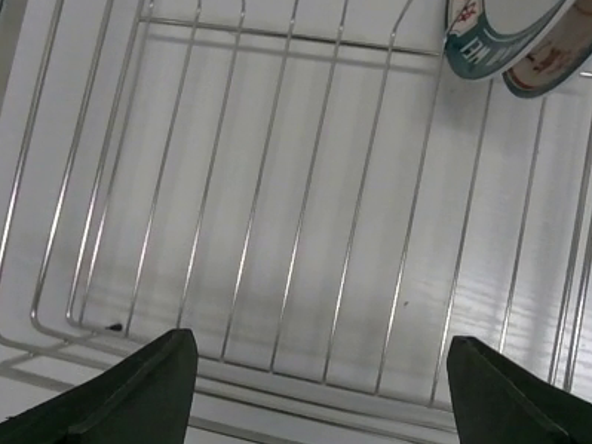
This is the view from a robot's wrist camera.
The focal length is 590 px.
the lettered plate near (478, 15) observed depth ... 31.1 cm
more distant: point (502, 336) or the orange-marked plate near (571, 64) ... Point (502, 336)
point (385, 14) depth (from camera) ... 37.1 cm
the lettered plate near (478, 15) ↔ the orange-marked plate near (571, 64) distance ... 10.4 cm
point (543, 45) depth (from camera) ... 24.0 cm
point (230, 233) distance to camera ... 36.5 cm
